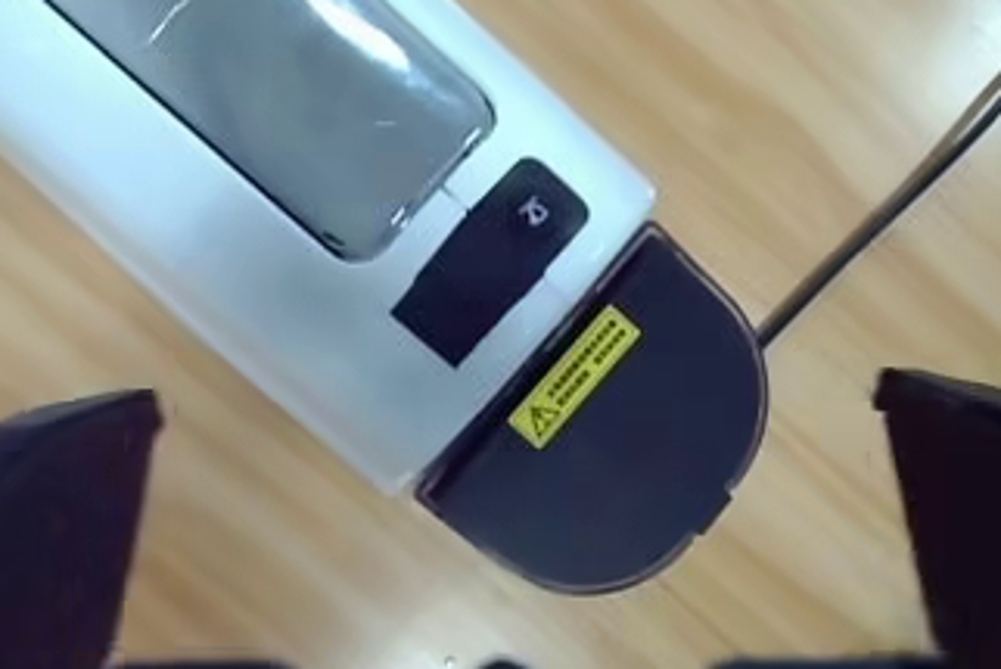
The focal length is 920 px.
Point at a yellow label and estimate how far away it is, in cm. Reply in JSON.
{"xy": [607, 340], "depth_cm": 26.0}
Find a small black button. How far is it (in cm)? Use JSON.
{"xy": [530, 213], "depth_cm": 20.3}
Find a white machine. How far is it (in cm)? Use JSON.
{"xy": [352, 191], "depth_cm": 20.0}
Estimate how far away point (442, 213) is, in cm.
20.0
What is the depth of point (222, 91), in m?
0.199
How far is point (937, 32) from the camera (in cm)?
46.4
